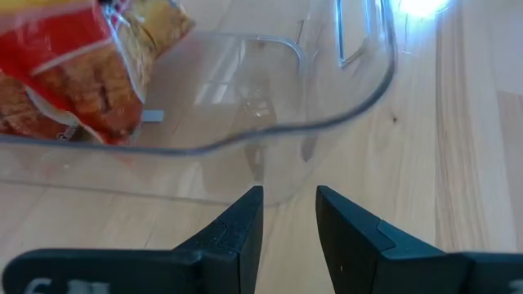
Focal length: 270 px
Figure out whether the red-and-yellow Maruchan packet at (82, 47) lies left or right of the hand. Left, judging by the image.
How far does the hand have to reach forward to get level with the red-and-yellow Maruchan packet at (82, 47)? 27 mm.
